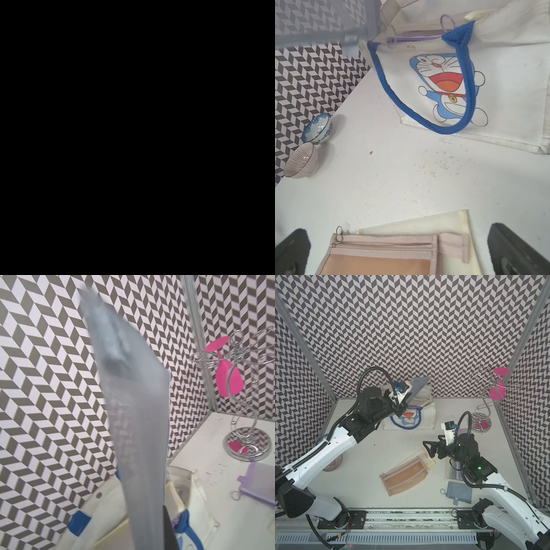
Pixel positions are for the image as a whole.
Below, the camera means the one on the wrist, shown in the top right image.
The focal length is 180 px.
how far left or right do the fingers have to go to be in line with the purple-zipped pouch at 411,39
Give it in centimeters.
2.8 cm to the right
Tell me whether the jaws would still fall short of the purple-zipped pouch at 411,39 once pushed 10 cm along their axis.
yes
